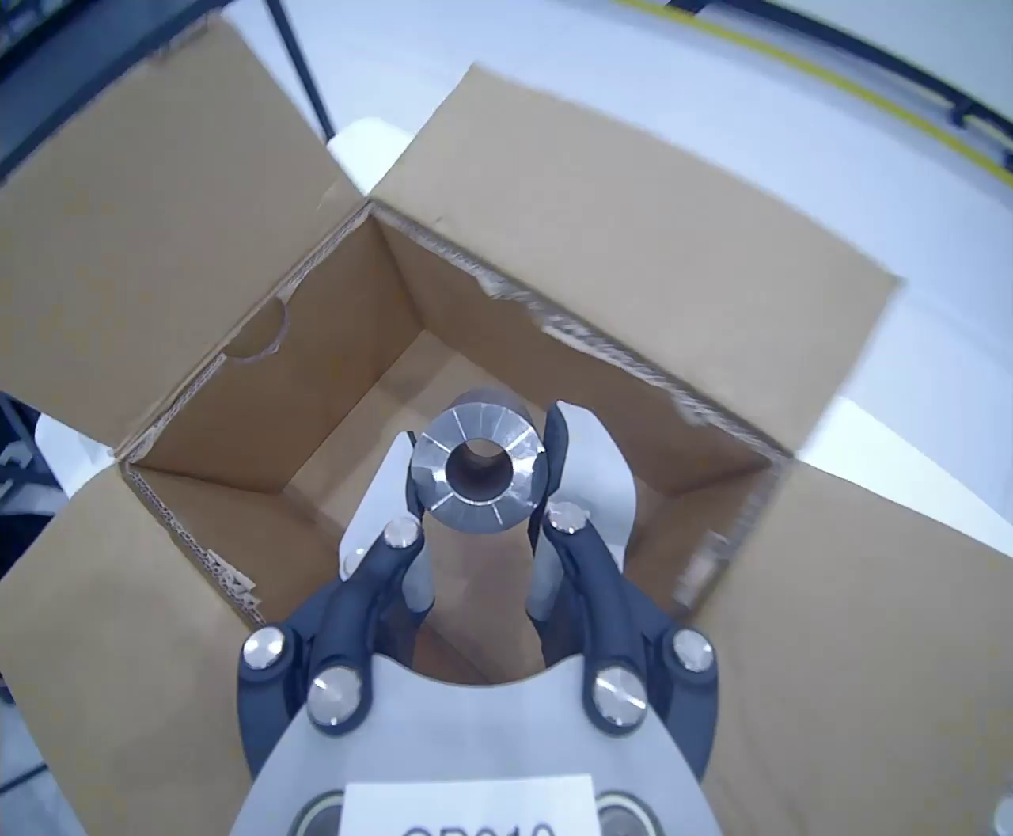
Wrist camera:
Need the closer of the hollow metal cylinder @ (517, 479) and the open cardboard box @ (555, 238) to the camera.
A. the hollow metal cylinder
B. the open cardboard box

A. the hollow metal cylinder

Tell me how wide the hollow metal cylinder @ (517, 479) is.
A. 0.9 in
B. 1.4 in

B. 1.4 in

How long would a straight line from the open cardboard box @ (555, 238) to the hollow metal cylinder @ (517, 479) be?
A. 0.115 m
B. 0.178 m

B. 0.178 m

